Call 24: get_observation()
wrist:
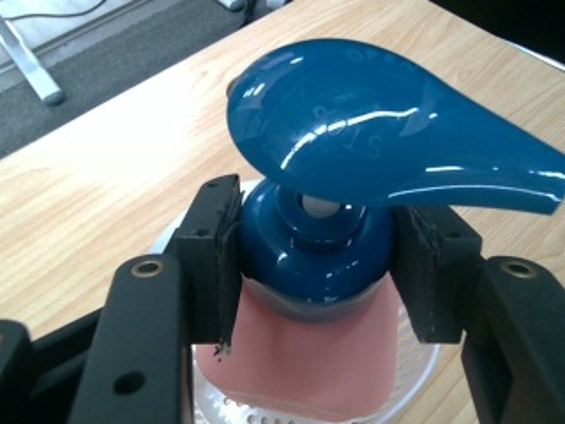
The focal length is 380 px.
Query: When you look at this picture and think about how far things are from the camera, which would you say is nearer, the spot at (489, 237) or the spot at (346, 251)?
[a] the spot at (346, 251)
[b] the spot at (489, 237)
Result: a
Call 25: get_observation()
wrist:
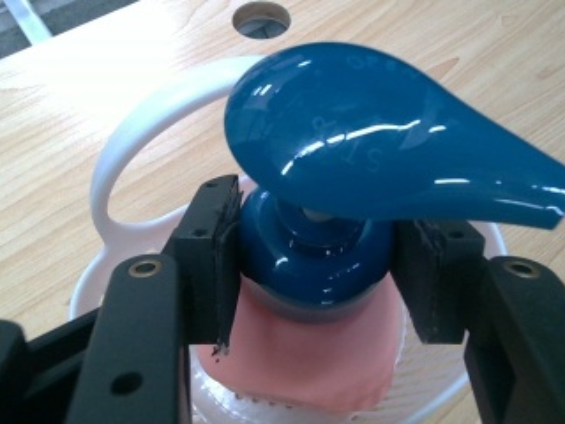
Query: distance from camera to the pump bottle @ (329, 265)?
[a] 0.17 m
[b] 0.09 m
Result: b
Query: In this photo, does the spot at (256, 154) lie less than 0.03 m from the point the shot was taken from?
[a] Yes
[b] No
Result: b
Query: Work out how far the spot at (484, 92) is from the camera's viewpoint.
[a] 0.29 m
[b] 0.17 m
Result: a
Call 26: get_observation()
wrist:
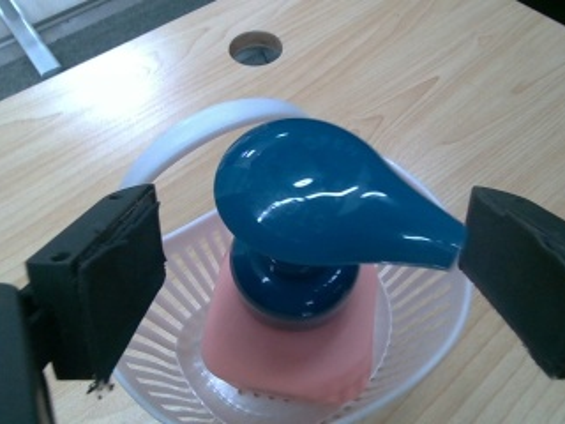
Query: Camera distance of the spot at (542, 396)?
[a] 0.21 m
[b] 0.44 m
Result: a
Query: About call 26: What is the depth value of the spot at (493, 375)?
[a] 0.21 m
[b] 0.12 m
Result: a
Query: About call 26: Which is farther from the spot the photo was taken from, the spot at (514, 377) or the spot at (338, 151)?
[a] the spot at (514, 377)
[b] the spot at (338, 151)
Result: a
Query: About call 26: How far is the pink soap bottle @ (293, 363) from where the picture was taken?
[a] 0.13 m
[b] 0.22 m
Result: a
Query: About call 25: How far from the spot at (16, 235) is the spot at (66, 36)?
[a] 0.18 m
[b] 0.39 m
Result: a
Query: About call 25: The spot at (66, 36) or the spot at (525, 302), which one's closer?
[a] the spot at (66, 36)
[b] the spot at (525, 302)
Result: b
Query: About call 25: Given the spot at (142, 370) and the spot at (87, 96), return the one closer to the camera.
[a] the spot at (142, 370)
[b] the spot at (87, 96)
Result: a
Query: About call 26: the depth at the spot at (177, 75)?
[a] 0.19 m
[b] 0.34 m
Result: b
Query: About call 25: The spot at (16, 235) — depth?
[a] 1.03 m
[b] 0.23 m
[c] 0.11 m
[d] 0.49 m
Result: b
